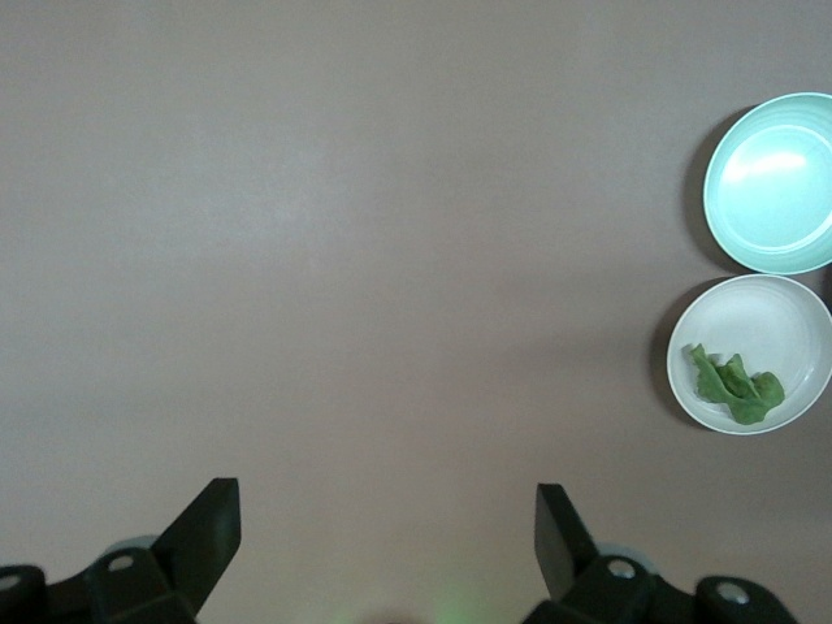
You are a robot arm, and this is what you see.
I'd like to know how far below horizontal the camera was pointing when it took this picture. 80 degrees
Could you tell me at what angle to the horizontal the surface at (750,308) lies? 5 degrees
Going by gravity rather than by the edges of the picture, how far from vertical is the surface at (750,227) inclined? 88 degrees
